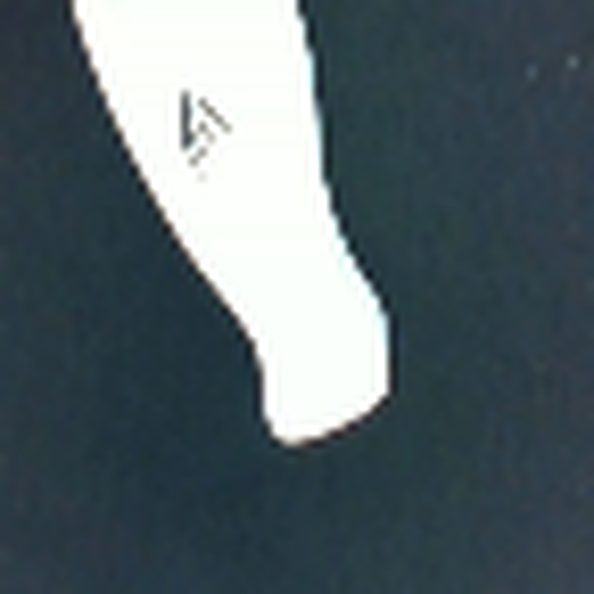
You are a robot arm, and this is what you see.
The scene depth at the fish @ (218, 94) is 6.9 in.
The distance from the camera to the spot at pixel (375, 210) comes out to 8.0 in.
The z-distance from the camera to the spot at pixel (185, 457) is 8.9 in.
